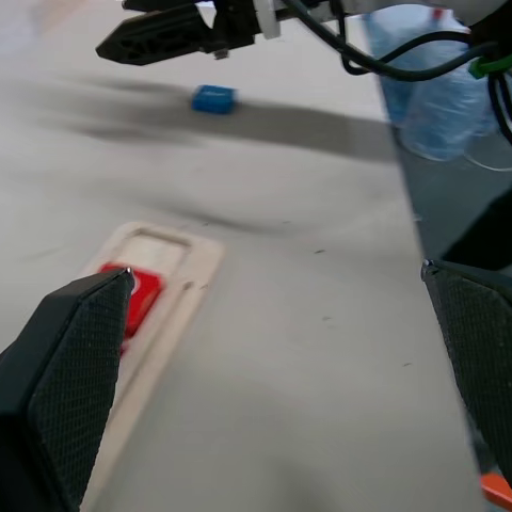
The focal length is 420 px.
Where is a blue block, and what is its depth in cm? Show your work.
Pixel: (212, 100)
Edge pixels: (193, 97), (236, 102)
Apparent span = √((236 − 193)² + (102 − 97)²) = 43 px
Physical span ≈ 3.4 cm
Depth = focal length × physical span ÷ apparent span = 420 × 3.4 ÷ 43 = 33.2 cm
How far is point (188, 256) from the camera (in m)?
0.216
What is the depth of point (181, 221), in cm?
23.8
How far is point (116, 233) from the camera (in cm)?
22.5
